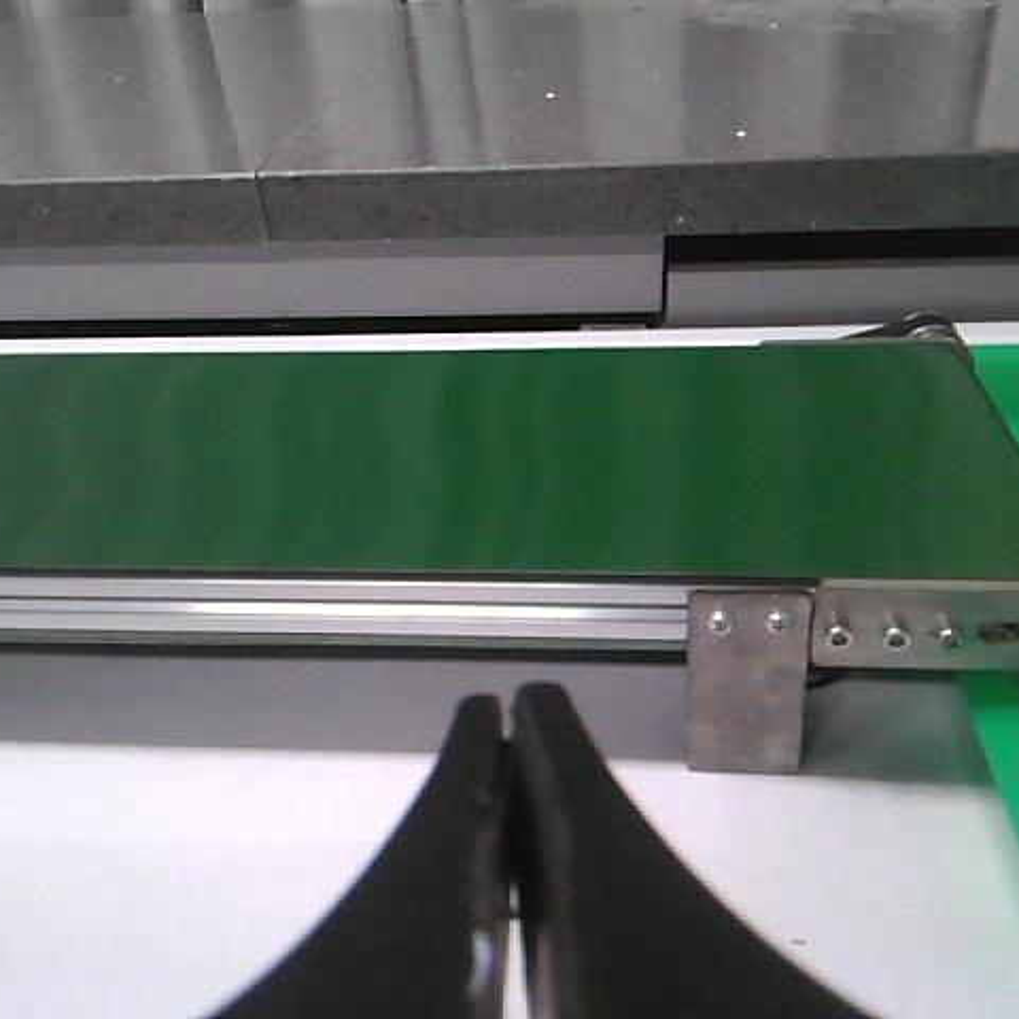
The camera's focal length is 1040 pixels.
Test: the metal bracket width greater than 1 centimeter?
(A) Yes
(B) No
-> A
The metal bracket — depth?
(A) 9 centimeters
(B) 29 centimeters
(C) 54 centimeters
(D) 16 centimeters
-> B
